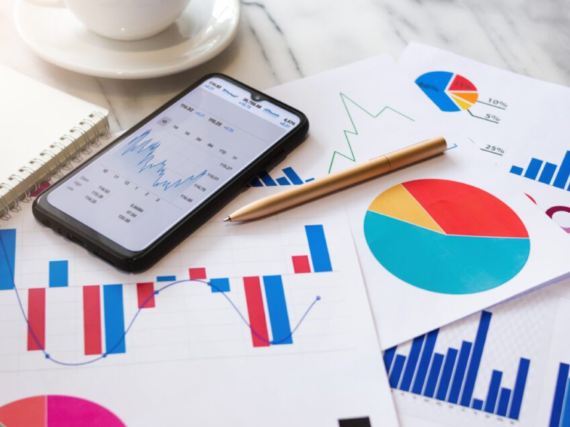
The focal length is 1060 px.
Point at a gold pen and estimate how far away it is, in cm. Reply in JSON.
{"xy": [339, 179], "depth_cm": 55.4}
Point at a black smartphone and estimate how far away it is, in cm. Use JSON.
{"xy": [170, 172], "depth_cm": 54.0}
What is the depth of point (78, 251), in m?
0.518
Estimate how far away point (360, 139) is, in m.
0.583
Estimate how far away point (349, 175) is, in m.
0.556
